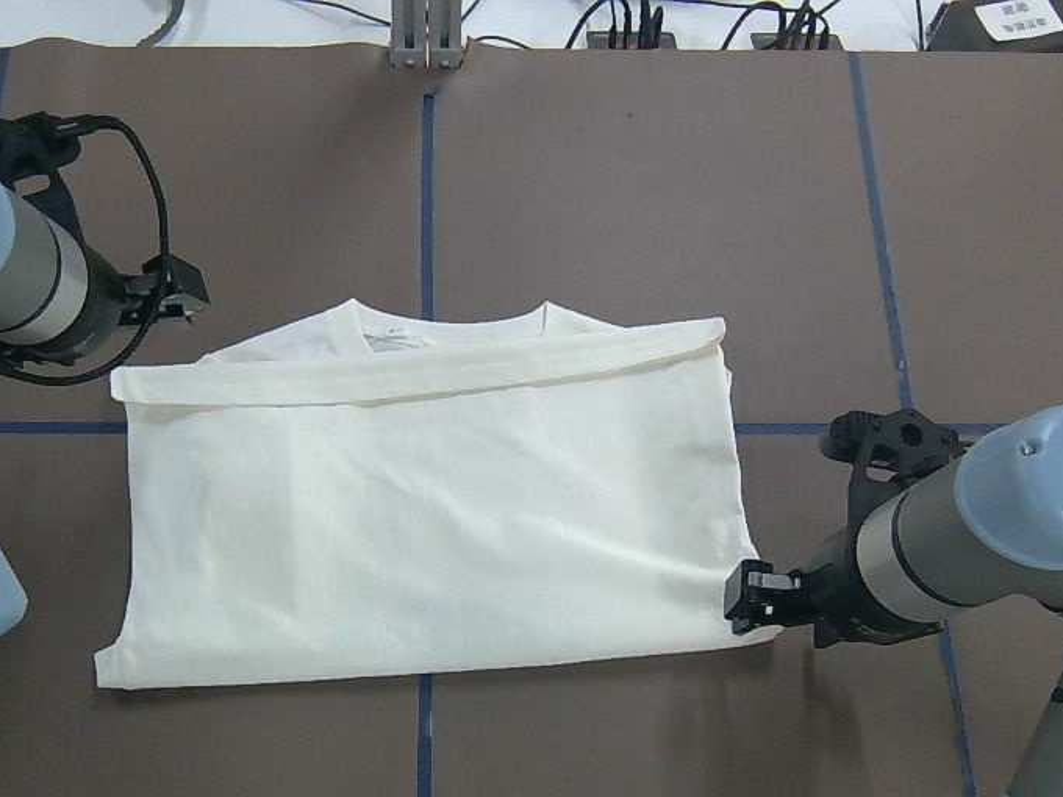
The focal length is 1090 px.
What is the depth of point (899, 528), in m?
0.591
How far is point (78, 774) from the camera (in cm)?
79.6
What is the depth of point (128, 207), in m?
0.977
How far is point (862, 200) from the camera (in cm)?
98.3
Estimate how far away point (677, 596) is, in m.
0.822
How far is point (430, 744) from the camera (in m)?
0.803
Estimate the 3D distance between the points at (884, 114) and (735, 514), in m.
0.449
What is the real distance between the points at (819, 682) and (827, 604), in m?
0.172
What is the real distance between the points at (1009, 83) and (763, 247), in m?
0.306
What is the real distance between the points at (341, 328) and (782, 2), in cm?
64.4
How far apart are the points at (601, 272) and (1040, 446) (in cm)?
51.6
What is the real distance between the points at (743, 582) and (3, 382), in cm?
61.6
